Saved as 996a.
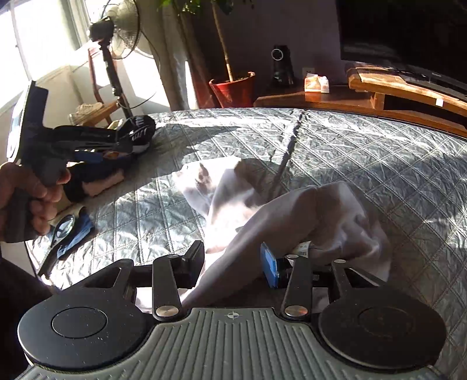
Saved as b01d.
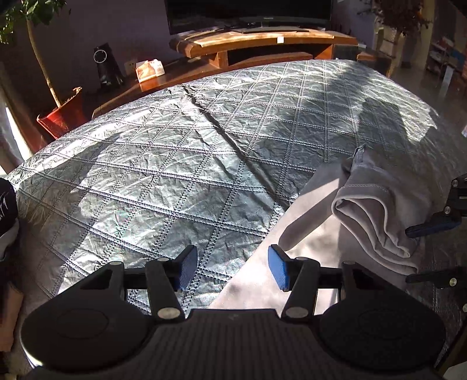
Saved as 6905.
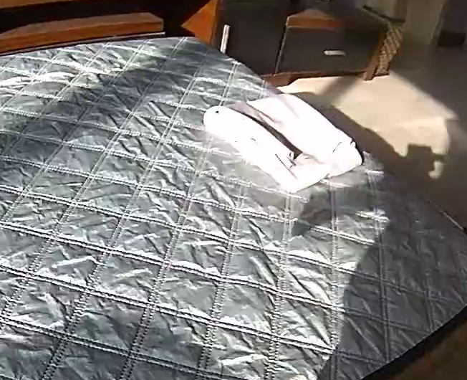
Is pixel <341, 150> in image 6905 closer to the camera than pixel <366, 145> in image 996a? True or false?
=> False
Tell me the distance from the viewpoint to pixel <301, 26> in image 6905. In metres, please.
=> 1.760
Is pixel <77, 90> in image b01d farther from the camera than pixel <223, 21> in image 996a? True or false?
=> False
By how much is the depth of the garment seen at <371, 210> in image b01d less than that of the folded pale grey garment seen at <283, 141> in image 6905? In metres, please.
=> 0.460
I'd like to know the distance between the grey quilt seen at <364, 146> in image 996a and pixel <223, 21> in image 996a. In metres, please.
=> 1.092
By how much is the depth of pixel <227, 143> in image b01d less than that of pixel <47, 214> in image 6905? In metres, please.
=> 0.180
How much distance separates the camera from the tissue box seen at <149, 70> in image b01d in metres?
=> 0.827
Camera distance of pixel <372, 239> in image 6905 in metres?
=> 0.541
